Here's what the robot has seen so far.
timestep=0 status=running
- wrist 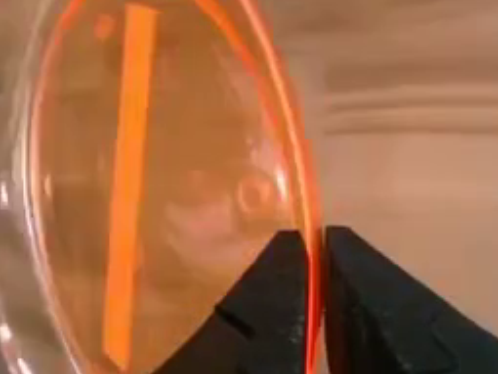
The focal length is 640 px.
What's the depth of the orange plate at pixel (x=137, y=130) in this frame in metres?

About 0.159 m.

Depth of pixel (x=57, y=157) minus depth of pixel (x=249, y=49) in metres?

About 0.037 m.

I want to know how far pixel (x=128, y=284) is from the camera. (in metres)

About 0.161 m.

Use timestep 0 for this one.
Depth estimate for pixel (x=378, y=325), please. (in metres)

About 0.072 m.

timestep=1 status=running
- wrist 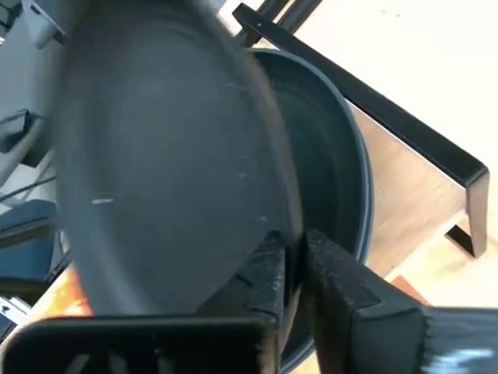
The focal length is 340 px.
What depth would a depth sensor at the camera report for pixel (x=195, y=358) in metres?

About 0.036 m.

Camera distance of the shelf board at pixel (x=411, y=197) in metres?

About 0.163 m.

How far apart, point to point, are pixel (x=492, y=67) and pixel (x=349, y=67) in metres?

About 0.141 m.

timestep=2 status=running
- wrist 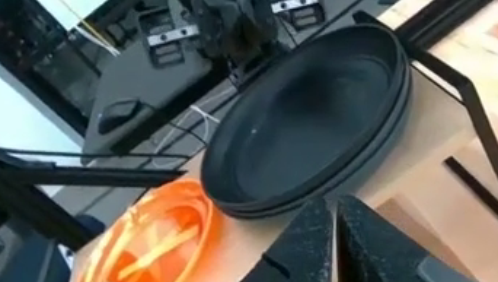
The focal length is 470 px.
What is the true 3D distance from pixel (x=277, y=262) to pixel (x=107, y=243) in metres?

About 0.439 m.

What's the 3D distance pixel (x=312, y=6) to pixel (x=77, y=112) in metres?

About 3.400 m.

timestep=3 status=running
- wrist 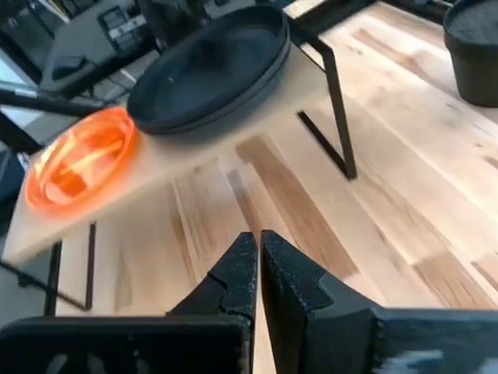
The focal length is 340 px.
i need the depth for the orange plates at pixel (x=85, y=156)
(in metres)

About 0.408 m.

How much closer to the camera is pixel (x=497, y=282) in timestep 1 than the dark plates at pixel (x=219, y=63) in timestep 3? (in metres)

0.151 m.

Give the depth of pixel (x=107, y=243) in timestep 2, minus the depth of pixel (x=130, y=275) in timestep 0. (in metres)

0.318 m.

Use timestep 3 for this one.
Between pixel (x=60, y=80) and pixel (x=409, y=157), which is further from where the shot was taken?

Pixel (x=60, y=80).

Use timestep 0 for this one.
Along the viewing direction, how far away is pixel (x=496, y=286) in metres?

About 0.152 m.

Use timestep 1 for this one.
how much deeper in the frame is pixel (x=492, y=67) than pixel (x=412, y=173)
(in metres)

About 0.131 m.

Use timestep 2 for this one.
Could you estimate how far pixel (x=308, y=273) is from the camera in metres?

About 0.068 m.

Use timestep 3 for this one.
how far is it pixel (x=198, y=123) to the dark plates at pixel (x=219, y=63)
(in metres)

About 0.129 m.

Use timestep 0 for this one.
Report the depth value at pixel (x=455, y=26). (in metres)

About 0.150 m.

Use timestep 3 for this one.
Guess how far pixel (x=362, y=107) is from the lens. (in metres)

About 0.501 m.

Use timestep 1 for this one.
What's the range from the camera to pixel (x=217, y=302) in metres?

About 0.063 m.

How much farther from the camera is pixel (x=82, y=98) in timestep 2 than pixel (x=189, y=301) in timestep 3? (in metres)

3.506 m.

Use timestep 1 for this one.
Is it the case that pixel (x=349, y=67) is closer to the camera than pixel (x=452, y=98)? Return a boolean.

False

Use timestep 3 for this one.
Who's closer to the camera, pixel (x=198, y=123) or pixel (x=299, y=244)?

Pixel (x=198, y=123).

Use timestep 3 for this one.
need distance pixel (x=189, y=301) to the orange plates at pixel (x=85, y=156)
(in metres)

About 0.402 m.

